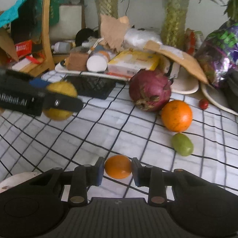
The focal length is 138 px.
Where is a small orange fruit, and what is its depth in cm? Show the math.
Pixel: (117, 166)
Opposite edges: (117, 154), (117, 179)
Apparent size = 179 - 154 = 25 px
True size ≈ 2.5 cm
Depth = focal length * true size / apparent size = 138 * 2.5 / 25 = 13.8 cm
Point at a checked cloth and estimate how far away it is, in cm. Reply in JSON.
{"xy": [101, 135], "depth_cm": 22.2}
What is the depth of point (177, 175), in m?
0.08
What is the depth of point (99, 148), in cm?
20.6
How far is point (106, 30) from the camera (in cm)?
30.8
